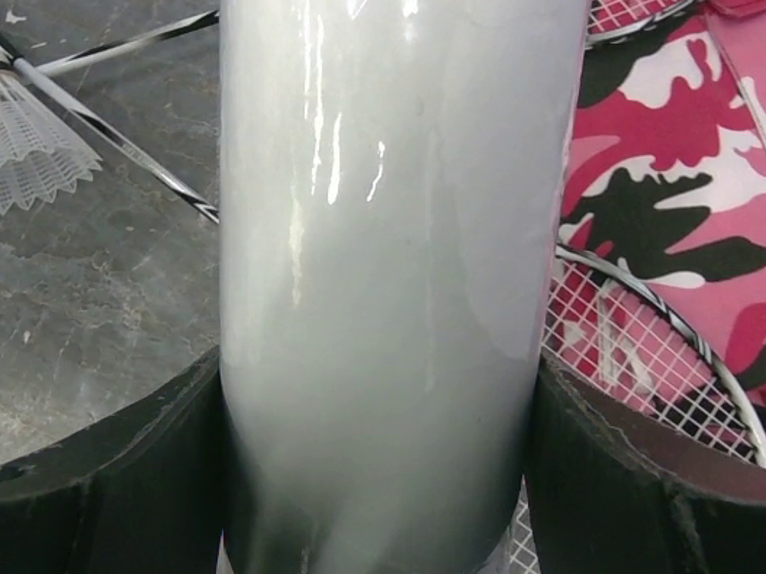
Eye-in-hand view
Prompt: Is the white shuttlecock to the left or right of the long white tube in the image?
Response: left

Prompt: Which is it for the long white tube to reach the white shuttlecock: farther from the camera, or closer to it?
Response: farther

